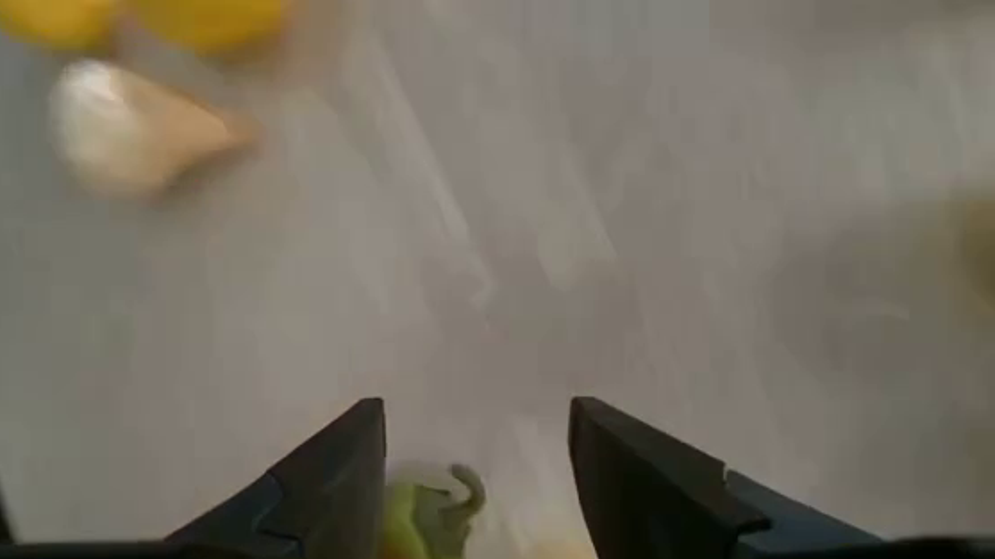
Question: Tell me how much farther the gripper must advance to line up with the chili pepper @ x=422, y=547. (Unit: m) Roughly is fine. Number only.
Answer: 0.06

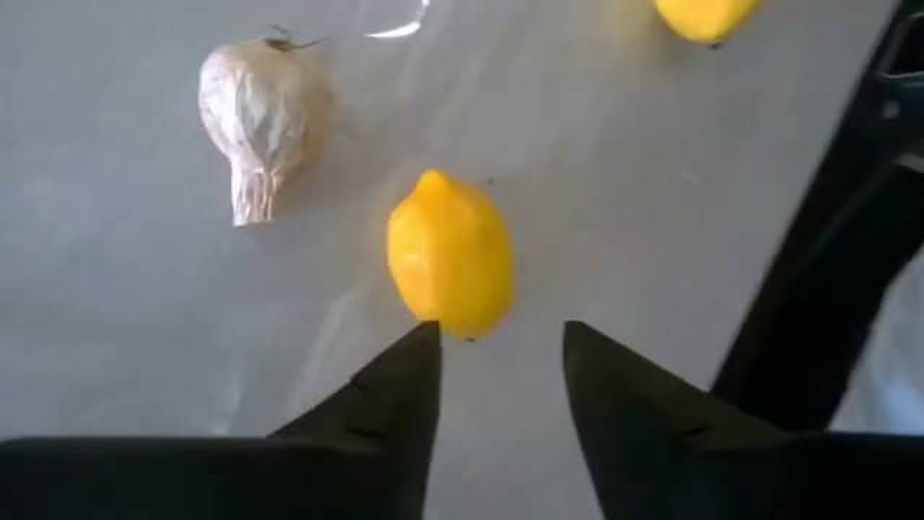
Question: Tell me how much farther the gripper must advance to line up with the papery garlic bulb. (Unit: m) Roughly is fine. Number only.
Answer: 0.06

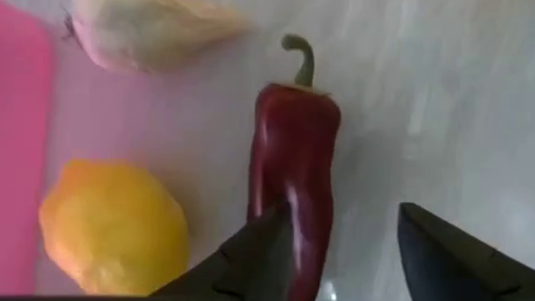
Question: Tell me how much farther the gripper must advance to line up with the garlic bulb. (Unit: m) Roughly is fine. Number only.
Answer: 0.05

